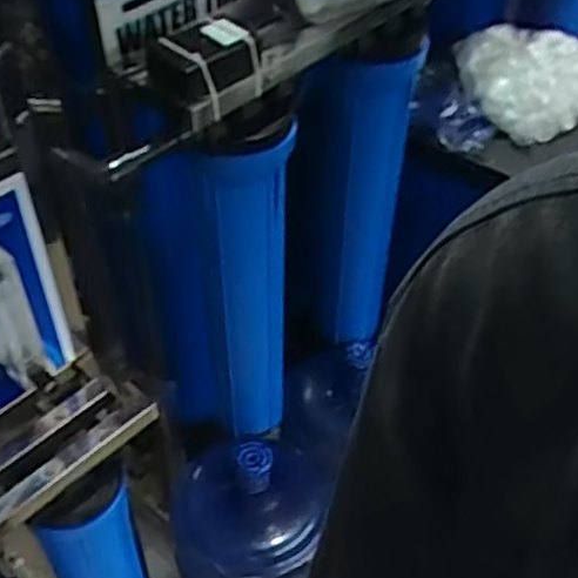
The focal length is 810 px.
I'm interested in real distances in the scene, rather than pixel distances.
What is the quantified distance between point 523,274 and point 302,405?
3.986ft

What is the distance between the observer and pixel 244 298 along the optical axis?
1.029 meters

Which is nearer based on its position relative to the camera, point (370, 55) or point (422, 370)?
point (422, 370)

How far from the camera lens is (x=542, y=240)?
23.9cm

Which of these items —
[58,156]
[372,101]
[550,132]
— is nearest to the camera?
[58,156]

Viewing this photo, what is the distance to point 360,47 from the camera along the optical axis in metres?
0.915

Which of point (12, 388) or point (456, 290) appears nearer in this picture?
point (456, 290)

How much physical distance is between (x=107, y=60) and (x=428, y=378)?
65.5 cm

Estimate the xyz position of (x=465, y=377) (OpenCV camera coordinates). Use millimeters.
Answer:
(53, 27, 246)

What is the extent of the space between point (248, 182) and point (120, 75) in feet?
0.546

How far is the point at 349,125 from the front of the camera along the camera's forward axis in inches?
39.67

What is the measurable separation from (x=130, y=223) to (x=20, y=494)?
0.385 m

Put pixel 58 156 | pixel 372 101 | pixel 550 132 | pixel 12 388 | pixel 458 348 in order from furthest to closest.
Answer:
1. pixel 550 132
2. pixel 372 101
3. pixel 12 388
4. pixel 58 156
5. pixel 458 348

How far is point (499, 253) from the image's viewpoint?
0.246 m

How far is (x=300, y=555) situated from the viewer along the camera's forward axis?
1.162m

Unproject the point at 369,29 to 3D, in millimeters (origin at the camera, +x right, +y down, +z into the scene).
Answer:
(86, -279, 901)

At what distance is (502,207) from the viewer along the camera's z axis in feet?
0.829

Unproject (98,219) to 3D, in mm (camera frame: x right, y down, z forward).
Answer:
(-238, -87, 1005)

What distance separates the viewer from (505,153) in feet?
3.643

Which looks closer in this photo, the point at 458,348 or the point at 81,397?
the point at 458,348

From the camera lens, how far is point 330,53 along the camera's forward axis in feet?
2.877

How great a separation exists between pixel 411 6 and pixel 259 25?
7.43 inches

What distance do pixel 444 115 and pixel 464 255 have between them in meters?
0.885
